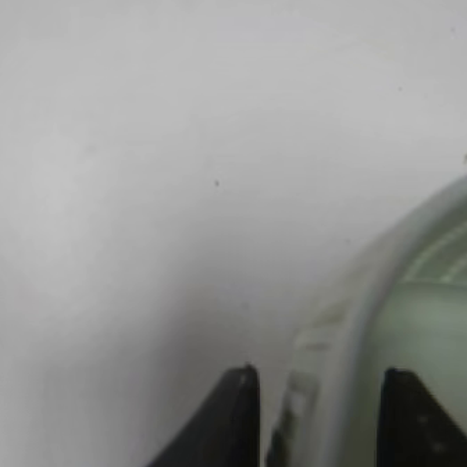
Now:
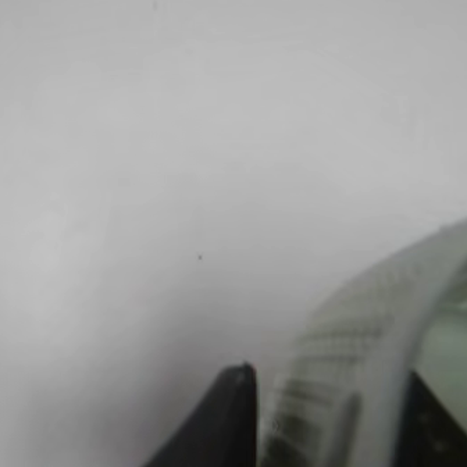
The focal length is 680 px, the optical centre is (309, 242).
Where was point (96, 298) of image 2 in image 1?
[112, 225]
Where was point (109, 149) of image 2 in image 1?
[124, 70]
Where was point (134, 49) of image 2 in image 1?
out of view
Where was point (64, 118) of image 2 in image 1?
[78, 36]
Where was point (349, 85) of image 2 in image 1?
[377, 7]
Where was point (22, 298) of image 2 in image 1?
[37, 223]
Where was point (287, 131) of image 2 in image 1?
[310, 55]
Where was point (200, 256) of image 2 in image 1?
[219, 185]
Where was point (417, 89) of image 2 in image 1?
[450, 12]
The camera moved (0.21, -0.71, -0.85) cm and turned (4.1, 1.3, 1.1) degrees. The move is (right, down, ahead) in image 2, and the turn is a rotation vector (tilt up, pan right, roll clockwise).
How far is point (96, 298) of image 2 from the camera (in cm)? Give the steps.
Same point in image 1: (112, 225)
Lens distortion: small
Without the rotation = (112, 225) rotated by (-4.1, -1.3, -1.1) degrees = (95, 278)
Shift in y = 278 − 298 = -20 px
Pixels from centre = 278 − 242 = 36 px
Depth = (focal length × move down − pixels from centre × move ahead) / shift = (680 × (-0.71) − 36 × (-0.85)) / (-20) = (-482.8 − (-30.6)) / (-20) = -452.2 / (-20) = 22.6 cm
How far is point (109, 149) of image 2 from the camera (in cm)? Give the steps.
Same point in image 1: (124, 70)
Lens distortion: small
Without the rotation = (124, 70) rotated by (-4.1, -1.3, -1.1) degrees = (107, 124)
Shift in y = 124 − 149 = -25 px
Pixels from centre = 124 − 242 = -118 px
Depth = (focal length × move down − pixels from centre × move ahead) / shift = (680 × (-0.71) − (-118) × (-0.85)) / (-25) = (-482.8 − 100.3) / (-25) = -583.1 / (-25) = 23.3 cm
